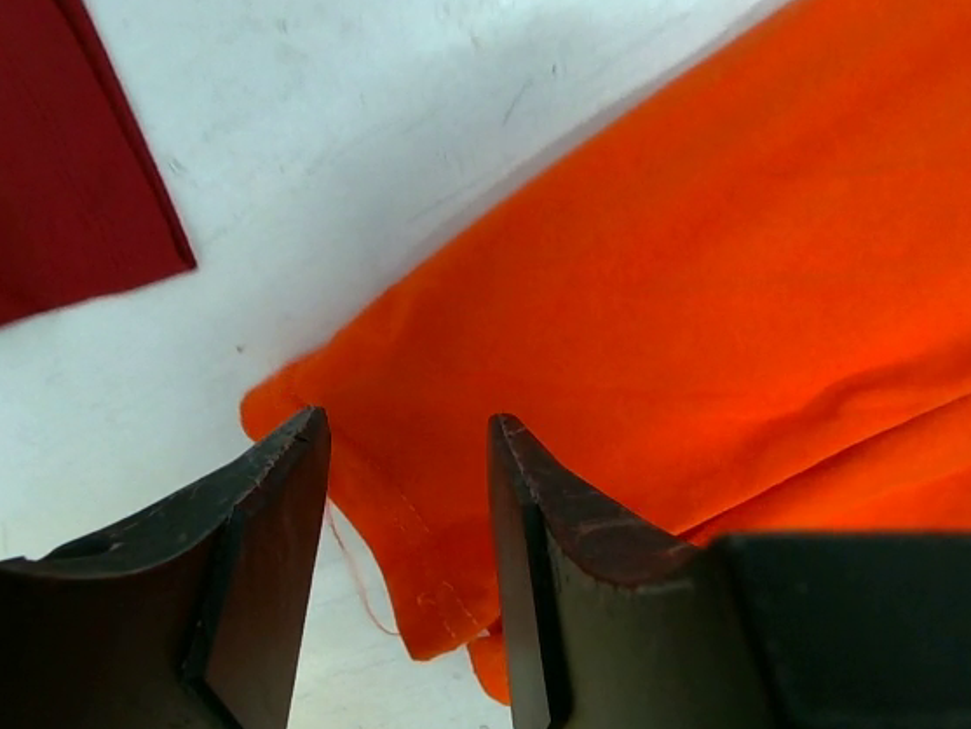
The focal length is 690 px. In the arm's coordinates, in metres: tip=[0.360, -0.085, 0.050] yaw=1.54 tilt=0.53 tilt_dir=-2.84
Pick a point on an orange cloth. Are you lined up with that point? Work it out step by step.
Orange cloth: pixel (734, 307)
Where the gripper would land: (436, 365)
Offset right in the image ≈ 0.071 m
Offset up in the image ≈ 0.020 m
Image right, in the arm's axes = (cos(yaw), sin(yaw)) = (cos(1.54), sin(1.54)) = (0.031, 1.000)
Image up, in the arm's axes = (-sin(yaw), cos(yaw)) = (-1.000, 0.031)
Move = offset right · image right + offset up · image up = 0.071 · (0.031, 1.000) + 0.020 · (-1.000, 0.031) = (-0.018, 0.072) m
New position = tip + move = (0.360, -0.085) + (-0.018, 0.072) = (0.342, -0.013) m
Distance to move = √((-0.018)² + 0.072²) = 0.074 m
Lined up (within 0.02 m)? 0.074 ≥ 0.02, so no
